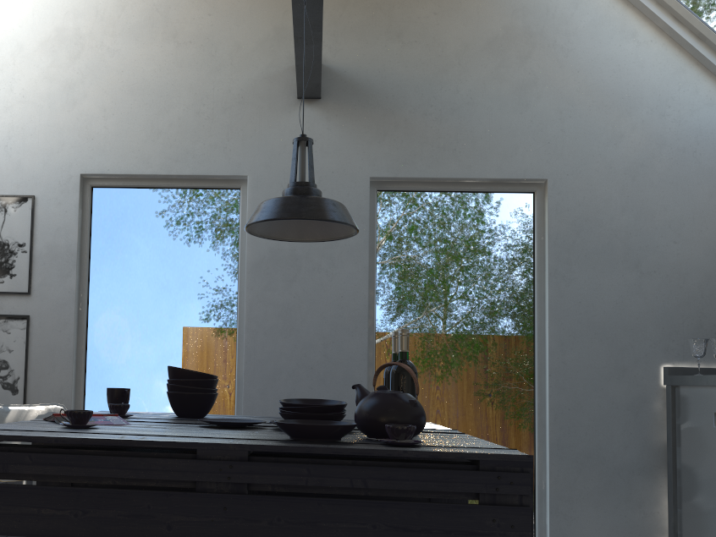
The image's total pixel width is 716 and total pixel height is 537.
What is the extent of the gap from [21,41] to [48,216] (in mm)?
1066

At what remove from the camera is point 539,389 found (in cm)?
422

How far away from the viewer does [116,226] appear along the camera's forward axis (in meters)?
4.26

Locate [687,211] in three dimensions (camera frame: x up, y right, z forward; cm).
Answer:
(30, 179, 437)

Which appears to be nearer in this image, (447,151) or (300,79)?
(300,79)

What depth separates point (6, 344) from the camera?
4.02 metres

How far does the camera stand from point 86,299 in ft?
13.6

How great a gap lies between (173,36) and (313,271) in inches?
63.1

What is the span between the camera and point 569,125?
4410mm

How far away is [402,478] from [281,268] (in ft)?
8.27

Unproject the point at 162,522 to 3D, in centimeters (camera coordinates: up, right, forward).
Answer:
(-62, -48, 173)

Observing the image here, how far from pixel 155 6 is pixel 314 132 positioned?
121 cm

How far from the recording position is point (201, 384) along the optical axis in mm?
2908

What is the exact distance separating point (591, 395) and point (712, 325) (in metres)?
0.75

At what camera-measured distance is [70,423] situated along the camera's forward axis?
2.10m

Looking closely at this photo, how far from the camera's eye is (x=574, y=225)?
432 cm

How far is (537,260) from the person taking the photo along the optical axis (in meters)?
4.34

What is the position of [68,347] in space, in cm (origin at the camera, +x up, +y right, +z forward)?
(-44, -165, 404)

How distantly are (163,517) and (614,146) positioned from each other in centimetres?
351
